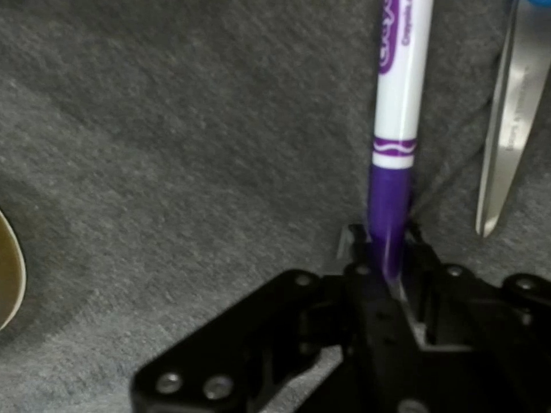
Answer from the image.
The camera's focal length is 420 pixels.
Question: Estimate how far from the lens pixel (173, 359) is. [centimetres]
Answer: Looking through the camera, pixel (173, 359) is about 9.0 centimetres away.

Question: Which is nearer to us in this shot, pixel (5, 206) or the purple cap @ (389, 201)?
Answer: Comparing pixel (5, 206) with the purple cap @ (389, 201), the nearer to the camera is the purple cap @ (389, 201).

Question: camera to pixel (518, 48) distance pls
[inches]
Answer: From where the picture was taken, pixel (518, 48) is about 5.3 inches away.

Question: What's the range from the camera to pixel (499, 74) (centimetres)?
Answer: In camera coordinates, pixel (499, 74) has a depth of 14.1 centimetres.

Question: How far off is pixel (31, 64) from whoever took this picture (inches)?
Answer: Pixel (31, 64) is at a depth of 6.0 inches.

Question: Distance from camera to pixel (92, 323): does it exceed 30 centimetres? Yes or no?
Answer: No.

